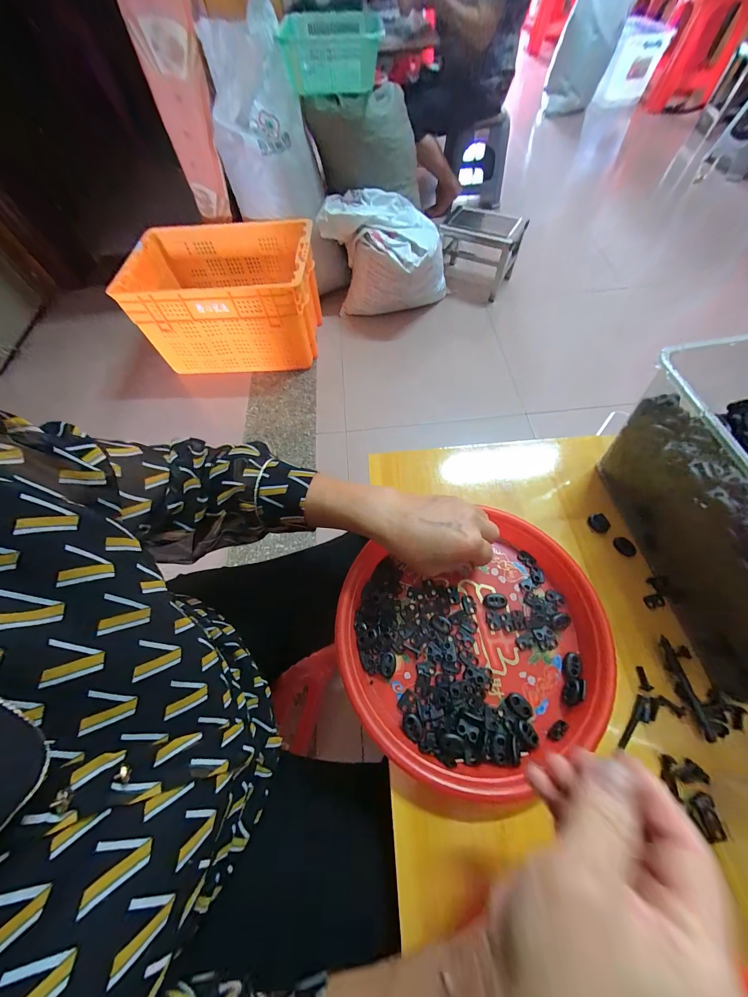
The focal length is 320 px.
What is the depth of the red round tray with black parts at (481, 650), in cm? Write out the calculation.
Edge pixels: (488, 508), (488, 804)
True size ≈ 27.3 cm
Size in pixels = 804 - 508 = 296 px
Distance = focal length × true size / size in pixels = 320 × 27.3 / 296 = 29.5 cm
